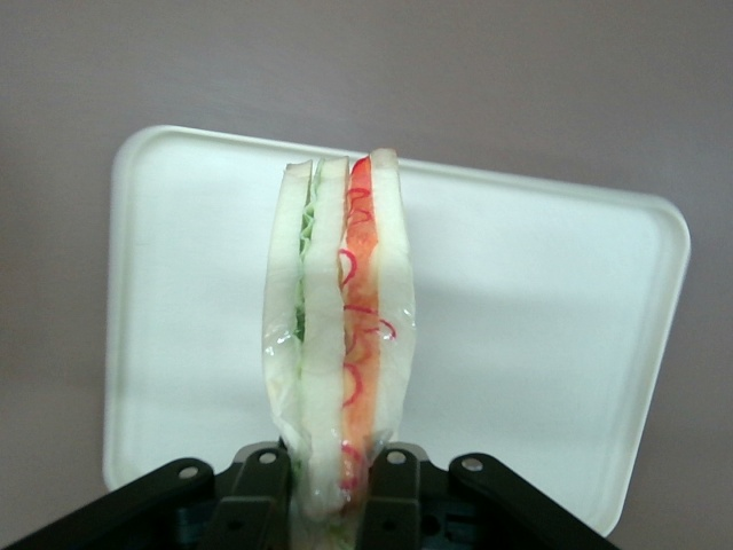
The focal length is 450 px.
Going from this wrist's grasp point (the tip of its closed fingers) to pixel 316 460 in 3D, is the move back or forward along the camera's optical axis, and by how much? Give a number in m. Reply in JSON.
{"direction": "back", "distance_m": 0.050}

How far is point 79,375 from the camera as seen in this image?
1.002ft

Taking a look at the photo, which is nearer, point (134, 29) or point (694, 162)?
point (134, 29)

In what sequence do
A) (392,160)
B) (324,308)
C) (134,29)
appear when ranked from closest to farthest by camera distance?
(324,308), (392,160), (134,29)

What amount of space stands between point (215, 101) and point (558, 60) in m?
0.223

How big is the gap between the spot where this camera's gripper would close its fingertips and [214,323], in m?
0.170

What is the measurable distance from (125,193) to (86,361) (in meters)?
0.120

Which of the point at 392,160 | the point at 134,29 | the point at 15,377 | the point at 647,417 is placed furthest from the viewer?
the point at 647,417

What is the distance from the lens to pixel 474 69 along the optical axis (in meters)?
0.286

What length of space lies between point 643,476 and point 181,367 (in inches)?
14.02

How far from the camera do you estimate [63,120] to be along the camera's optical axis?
0.913ft

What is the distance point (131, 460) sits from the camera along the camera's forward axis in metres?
0.316

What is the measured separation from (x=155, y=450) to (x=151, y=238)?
15.2cm

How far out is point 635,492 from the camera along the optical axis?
0.344m

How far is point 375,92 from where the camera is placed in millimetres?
285

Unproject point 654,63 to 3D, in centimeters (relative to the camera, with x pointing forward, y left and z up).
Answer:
(29.1, -18.8, 14.3)

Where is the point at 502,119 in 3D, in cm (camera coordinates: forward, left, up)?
(29.2, -8.7, 10.6)

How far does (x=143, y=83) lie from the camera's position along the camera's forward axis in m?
0.277

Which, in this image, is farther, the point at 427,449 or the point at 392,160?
the point at 427,449

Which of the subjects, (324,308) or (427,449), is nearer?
(324,308)

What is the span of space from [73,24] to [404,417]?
33.2 centimetres

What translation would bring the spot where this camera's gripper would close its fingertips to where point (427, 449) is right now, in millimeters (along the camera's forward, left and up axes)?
(164, -55, -72)

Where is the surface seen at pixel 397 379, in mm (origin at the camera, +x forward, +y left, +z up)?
(129, -8, -29)

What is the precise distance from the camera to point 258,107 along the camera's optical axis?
28.3 cm

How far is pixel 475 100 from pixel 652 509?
0.339 meters

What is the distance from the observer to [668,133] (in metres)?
0.299

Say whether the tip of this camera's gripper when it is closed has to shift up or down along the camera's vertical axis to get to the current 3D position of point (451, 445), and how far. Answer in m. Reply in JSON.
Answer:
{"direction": "down", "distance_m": 0.069}
